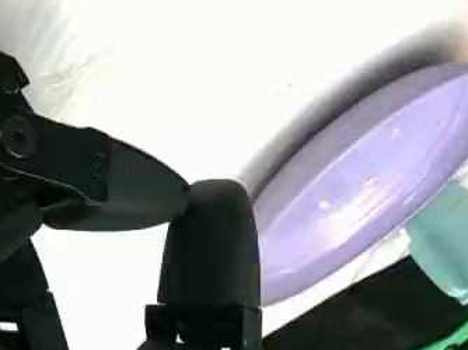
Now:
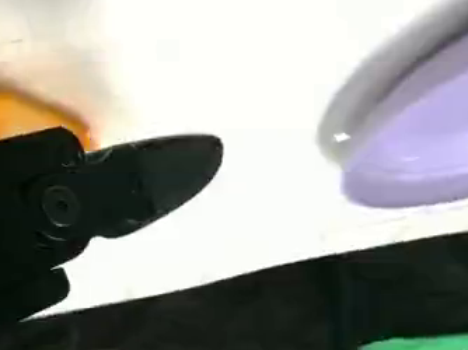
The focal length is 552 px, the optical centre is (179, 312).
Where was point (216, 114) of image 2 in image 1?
[107, 286]
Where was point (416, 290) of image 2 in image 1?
[332, 343]
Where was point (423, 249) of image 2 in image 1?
[323, 305]
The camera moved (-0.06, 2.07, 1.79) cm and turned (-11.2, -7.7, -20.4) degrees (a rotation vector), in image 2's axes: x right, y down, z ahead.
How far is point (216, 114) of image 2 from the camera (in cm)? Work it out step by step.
In image 1: (107, 286)
Lens distortion: small
With the camera's turn undone = (107, 286) rotated by (11.2, 7.7, 20.4) degrees = (212, 167)
Disparity in y = 167 - 114 = 53 px
Pixels from centre = 167 - 312 = -145 px
Depth = (focal length × move down - pixels from centre × move ahead) / disparity = (552 × 2.07 - (-145) × 1.79) / 53 = (1142.64 - (-259.55)) / 53 = 1402.19 / 53 = 26.5 cm
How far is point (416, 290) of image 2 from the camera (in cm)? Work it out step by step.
In image 1: (332, 343)
Lens distortion: small
With the camera's turn undone = (332, 343) rotated by (11.2, 7.7, 20.4) degrees = (411, 303)
Disparity in y = 303 - 290 = 13 px
Pixels from centre = 303 - 312 = -9 px
Depth = (focal length × move down - pixels from centre × move ahead) / disparity = (552 × 2.07 - (-9) × 1.79) / 13 = (1142.64 - (-16.11)) / 13 = 1158.75 / 13 = 89.1 cm
